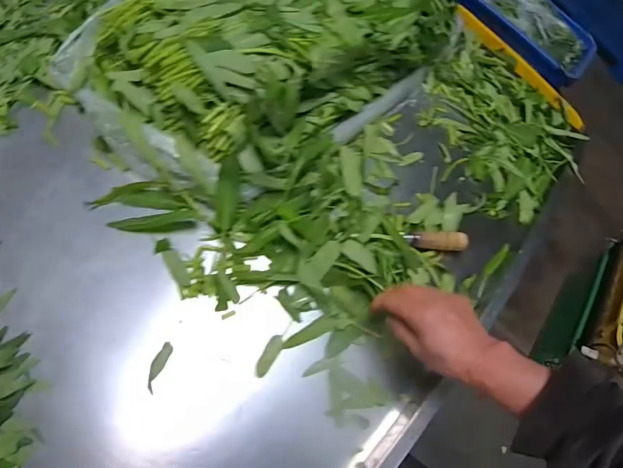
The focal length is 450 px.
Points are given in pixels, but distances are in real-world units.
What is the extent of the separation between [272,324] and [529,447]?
32.1cm

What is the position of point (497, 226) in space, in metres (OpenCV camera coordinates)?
(0.303, -0.014, 0.682)

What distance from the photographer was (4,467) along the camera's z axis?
0.375 meters

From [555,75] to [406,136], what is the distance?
107.5 cm

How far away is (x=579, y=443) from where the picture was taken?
0.939 ft

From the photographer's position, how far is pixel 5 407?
15.96 inches

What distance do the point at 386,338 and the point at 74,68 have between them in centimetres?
60.7

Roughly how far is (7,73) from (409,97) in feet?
2.263

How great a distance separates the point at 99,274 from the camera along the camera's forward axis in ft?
1.679

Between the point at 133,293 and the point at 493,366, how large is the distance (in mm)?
415

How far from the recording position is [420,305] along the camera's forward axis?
44.0 centimetres

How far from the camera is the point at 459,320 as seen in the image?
0.421 metres

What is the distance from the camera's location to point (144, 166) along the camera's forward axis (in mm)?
550

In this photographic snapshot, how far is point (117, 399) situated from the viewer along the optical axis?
456 millimetres

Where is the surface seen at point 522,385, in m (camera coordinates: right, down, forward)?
(0.204, 0.146, 0.379)

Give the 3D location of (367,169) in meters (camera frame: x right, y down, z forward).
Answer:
(0.081, -0.095, 0.641)

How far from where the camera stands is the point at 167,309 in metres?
0.507
